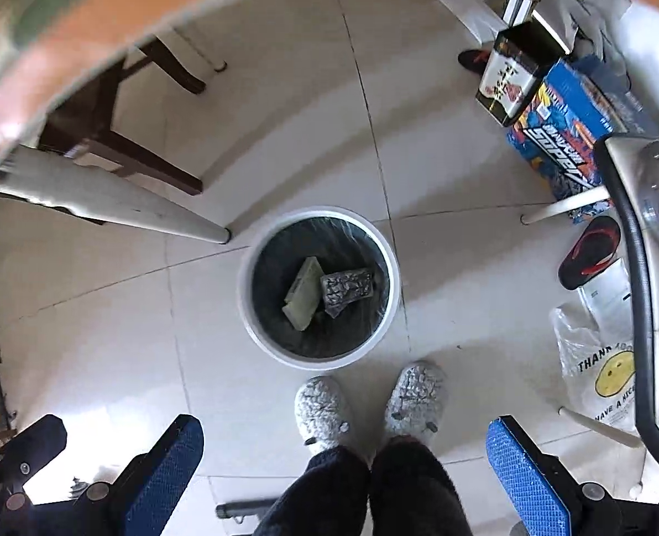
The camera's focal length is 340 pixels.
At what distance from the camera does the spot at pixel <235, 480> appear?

It's 0.770 m away.

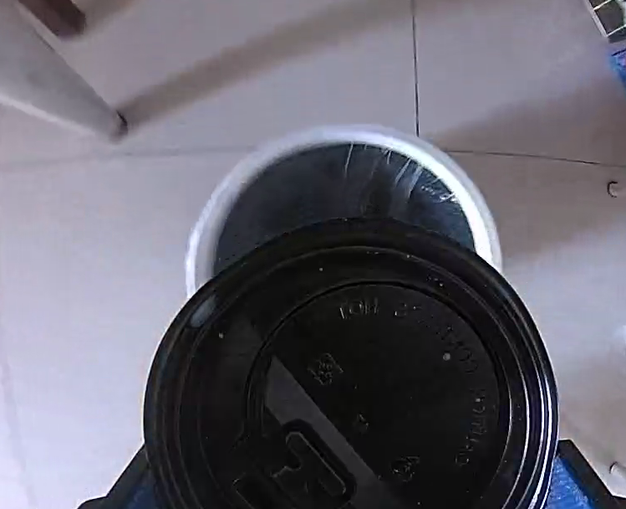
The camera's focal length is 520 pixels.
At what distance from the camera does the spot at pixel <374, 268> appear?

It's 0.099 m away.

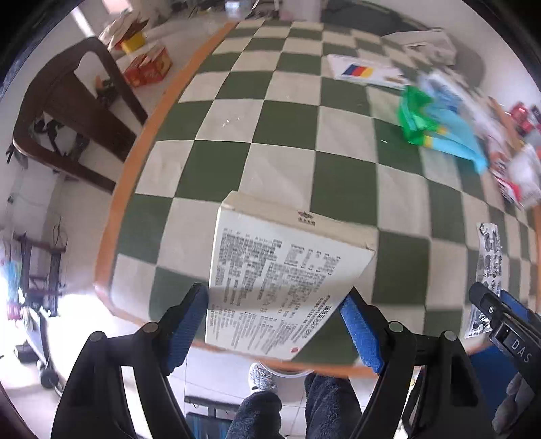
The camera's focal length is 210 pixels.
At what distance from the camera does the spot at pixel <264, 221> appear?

It's 0.087 m away.

